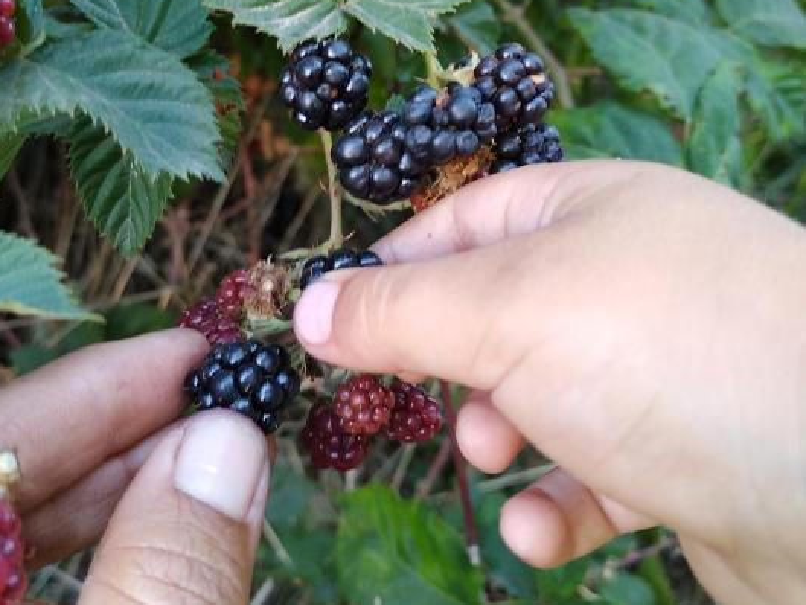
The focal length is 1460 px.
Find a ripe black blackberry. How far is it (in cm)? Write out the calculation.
Pixel: (246, 381)
Edges: (189, 377), (297, 386)
Apparent span = √((297 − 189)² + (386 − 377)²) = 108 px
Real span ≈ 1.8 cm
Depth = focal length × real span ÷ apparent span = 1460 × 1.8 ÷ 108 = 24.3 cm
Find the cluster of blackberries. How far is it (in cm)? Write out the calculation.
Pixel: (367, 421)
Edges: (300, 441), (433, 400)
Apparent span = √((433 − 300)² + (441 − 400)²) = 139 px
Real span ≈ 2.4 cm
Depth = focal length × real span ÷ apparent span = 1460 × 2.4 ÷ 139 = 25.2 cm
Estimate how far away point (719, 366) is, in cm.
20.3
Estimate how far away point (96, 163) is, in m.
0.253
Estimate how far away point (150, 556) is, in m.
0.220
